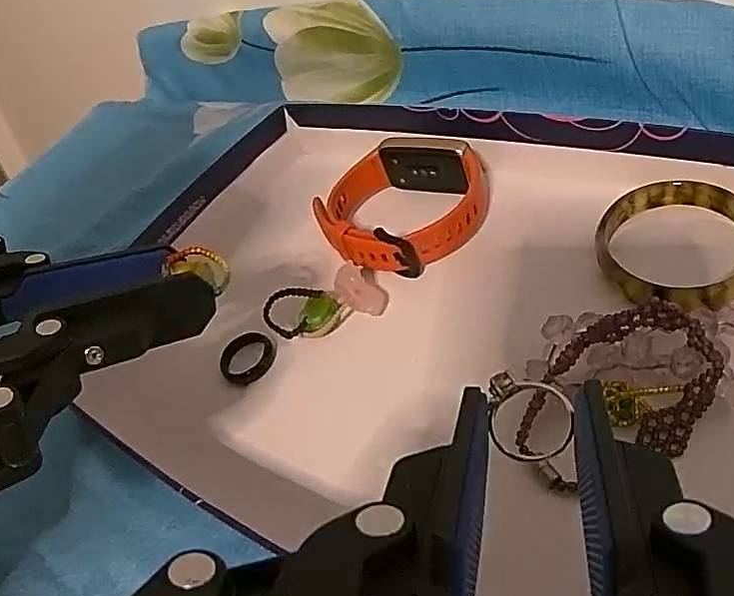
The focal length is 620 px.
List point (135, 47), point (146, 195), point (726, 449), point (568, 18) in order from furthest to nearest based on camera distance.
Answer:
point (135, 47)
point (146, 195)
point (568, 18)
point (726, 449)

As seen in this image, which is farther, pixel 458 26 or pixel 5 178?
pixel 5 178

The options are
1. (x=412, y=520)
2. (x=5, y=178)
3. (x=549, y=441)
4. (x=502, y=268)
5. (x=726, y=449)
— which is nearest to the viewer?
(x=412, y=520)

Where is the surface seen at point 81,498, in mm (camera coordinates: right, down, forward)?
(-116, 77, 213)

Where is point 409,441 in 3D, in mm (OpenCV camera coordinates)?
(12, 44, 184)

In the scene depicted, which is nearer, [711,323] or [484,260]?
[711,323]

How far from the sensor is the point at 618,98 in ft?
0.911

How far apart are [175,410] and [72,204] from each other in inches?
9.35

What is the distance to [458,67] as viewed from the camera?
33.6cm

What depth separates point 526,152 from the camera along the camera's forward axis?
0.801 ft

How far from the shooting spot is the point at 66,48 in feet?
2.361

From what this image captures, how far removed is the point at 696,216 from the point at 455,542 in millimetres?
180

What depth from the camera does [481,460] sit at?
0.329 ft

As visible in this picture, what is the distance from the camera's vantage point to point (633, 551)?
7.2cm

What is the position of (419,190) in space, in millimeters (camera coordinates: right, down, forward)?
(23, -48, 269)

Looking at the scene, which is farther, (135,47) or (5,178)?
(5,178)

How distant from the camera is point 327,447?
193 mm

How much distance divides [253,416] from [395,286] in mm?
73

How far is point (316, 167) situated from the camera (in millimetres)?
310

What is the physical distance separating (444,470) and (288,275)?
0.174 metres

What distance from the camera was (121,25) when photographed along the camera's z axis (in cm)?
59.1

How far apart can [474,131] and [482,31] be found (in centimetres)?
9.6

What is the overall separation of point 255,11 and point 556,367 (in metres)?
0.388
